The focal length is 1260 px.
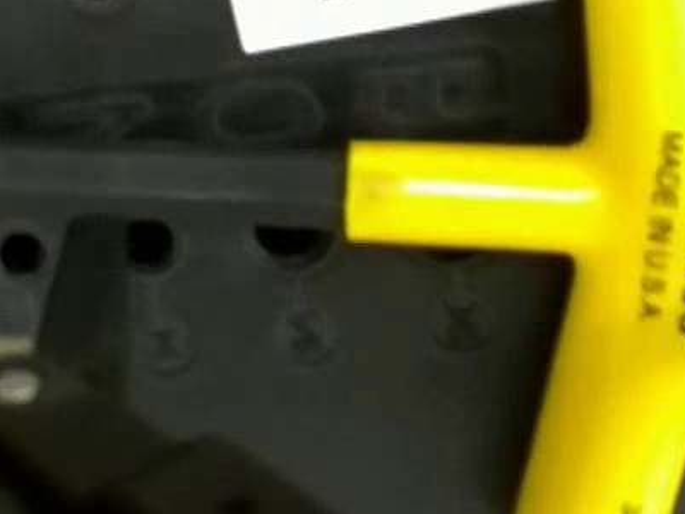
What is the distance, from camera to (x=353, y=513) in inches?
7.82

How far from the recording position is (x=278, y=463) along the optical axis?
193mm

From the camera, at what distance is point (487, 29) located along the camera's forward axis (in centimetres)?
16.2

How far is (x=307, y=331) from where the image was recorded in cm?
18.2

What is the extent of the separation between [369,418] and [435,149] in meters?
0.049

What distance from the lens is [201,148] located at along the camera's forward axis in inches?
6.47

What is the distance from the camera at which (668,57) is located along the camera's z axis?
0.149 meters

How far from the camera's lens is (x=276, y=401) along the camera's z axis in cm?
18.8

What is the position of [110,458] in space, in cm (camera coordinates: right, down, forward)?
(-1.9, 1.6, 10.1)

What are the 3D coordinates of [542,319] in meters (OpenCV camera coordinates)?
(0.027, 0.008, 0.180)

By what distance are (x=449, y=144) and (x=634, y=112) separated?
23mm

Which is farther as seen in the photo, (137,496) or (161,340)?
(161,340)

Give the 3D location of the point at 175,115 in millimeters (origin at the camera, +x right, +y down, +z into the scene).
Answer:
(-23, -19, 168)

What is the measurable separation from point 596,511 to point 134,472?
0.296 ft

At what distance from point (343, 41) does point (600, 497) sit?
2.66 inches

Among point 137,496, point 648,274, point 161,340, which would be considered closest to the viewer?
point 137,496

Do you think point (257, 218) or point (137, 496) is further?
point (257, 218)

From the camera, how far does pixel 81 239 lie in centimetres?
14.7

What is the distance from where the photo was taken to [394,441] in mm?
192

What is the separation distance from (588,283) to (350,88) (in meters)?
0.039

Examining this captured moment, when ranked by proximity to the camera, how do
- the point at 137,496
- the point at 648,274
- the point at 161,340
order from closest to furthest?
the point at 137,496
the point at 648,274
the point at 161,340

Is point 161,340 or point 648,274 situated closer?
point 648,274

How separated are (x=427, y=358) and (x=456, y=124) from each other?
0.119 feet
